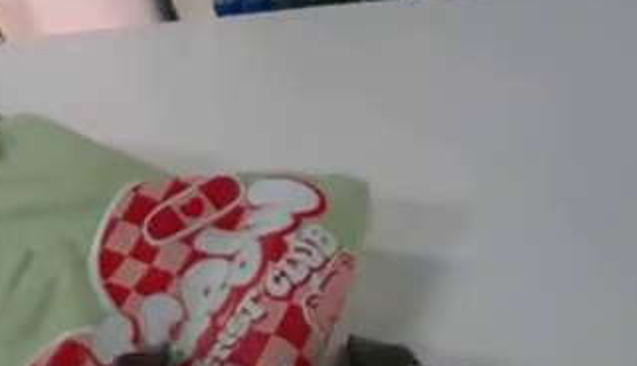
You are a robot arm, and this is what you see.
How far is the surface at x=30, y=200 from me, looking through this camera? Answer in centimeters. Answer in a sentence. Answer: I'd estimate 31.1 cm.
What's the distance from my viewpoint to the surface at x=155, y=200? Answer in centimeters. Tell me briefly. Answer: Looks like 25.1 cm.
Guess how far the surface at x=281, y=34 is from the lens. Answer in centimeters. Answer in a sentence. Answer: The depth is 47.0 cm.
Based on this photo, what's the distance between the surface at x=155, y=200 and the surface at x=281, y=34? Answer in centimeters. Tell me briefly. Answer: Straight line: 24.8 cm.
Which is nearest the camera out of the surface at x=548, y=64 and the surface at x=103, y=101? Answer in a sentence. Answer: Pretty sure it's the surface at x=548, y=64.
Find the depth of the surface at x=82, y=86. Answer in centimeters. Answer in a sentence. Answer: That's 49.6 cm.
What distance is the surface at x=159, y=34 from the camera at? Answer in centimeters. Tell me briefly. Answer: Somewhere near 54.0 cm.
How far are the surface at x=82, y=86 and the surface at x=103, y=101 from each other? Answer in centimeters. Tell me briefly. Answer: Approximately 4.8 cm.
